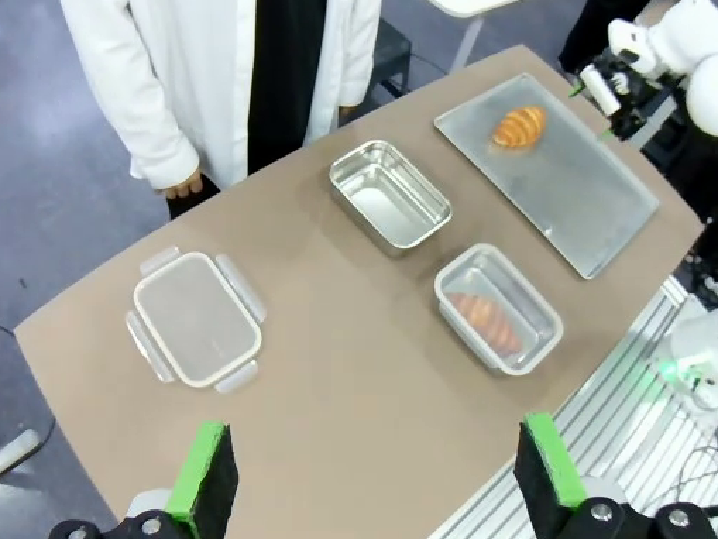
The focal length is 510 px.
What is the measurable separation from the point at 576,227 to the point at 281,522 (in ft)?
2.30

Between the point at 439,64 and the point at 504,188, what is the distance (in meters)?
1.66

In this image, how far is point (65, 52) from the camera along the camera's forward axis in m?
2.03

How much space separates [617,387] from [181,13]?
0.98m

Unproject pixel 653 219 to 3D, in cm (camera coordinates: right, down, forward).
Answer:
(60.3, -10.8, 92.8)

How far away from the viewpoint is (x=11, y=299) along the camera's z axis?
1.50 meters

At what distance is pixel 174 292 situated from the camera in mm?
711

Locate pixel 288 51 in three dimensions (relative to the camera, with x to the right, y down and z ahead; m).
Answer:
(-0.103, -0.314, 0.690)

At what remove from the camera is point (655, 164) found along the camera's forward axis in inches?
89.17

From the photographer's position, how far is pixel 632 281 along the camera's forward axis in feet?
2.79

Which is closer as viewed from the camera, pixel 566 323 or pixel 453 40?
pixel 566 323

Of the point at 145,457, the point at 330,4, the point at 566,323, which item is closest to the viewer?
the point at 145,457

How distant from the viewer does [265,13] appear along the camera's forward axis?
0.62 m

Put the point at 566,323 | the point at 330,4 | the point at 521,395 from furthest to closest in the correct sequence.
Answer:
the point at 566,323, the point at 521,395, the point at 330,4

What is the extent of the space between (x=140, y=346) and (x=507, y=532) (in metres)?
0.66

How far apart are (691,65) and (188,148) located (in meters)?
0.76

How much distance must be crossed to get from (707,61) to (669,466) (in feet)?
2.50

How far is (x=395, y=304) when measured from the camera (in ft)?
2.49

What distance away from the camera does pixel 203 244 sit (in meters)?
0.75

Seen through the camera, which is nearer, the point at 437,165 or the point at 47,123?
the point at 437,165

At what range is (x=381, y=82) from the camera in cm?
188.0

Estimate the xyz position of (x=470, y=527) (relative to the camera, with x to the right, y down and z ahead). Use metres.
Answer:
(0.182, 0.423, 0.756)

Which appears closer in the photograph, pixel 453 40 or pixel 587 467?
pixel 587 467
